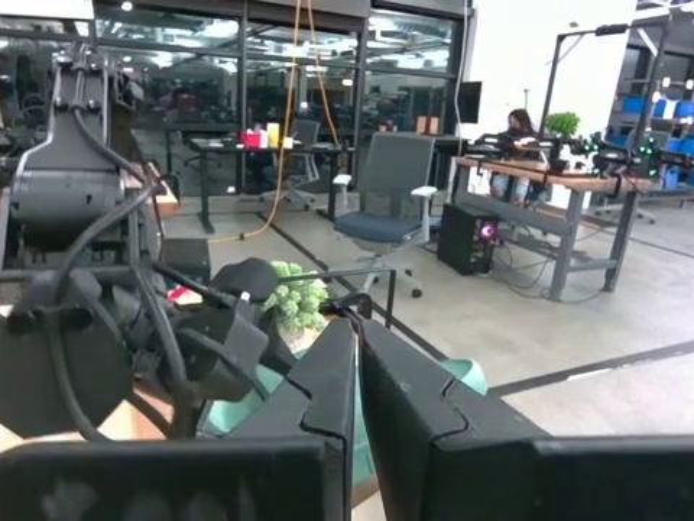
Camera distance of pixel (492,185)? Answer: 420 centimetres
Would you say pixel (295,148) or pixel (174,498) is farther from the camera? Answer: pixel (295,148)
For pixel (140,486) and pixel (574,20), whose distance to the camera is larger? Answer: pixel (574,20)
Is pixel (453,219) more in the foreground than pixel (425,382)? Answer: no
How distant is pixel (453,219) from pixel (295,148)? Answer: 173 centimetres
